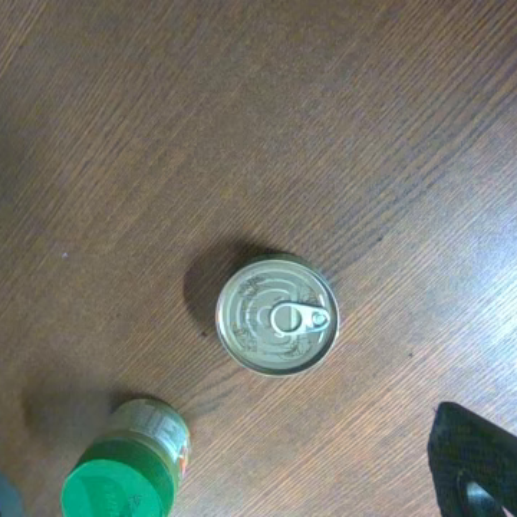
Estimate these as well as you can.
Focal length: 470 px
Would the green-lidded jar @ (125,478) be in the half of this photo touching the neighbouring image if the neighbour went on the left?
1: yes
2: no
1: yes

Is it false that the green-lidded jar sits right of the photo's centre?
1: yes
2: no
1: yes

